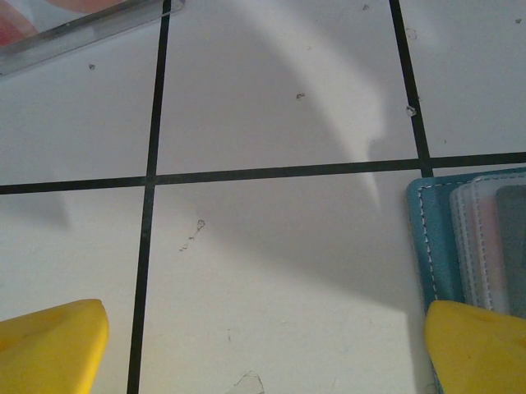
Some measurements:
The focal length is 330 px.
Would lining up on the dark grey card near [510, 196] mean heading right? (yes/no) Answer: Yes
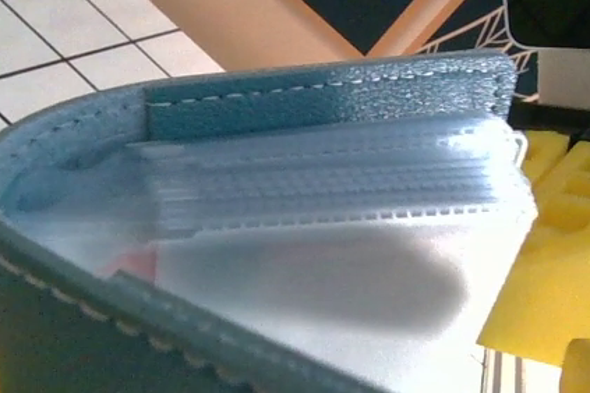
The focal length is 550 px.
Would lining up on the card holder near [140, 392] mean heading right? (yes/no) Answer: No
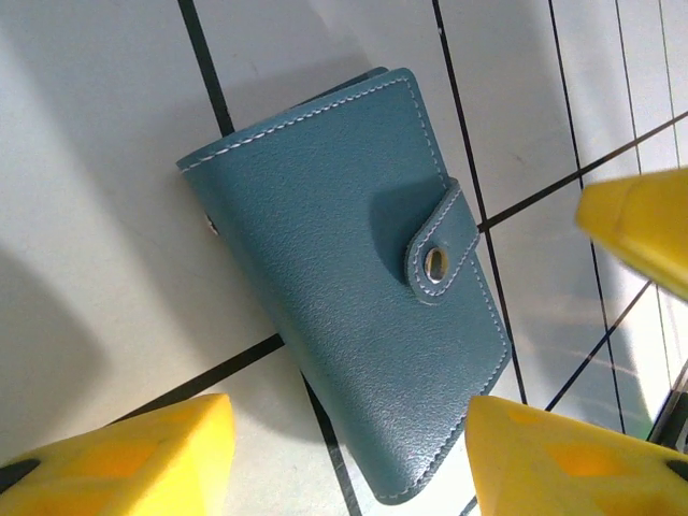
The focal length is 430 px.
Would lining up on the metal snap near [435, 258] mean heading right? (yes/no) Answer: Yes
